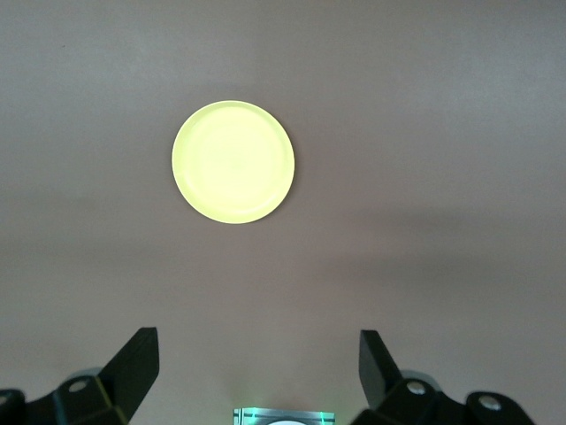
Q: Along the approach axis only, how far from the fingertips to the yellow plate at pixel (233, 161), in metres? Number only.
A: 0.381
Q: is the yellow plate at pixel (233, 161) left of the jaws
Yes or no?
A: yes
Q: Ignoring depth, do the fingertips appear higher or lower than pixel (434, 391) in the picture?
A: higher
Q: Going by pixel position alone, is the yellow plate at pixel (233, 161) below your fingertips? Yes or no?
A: no
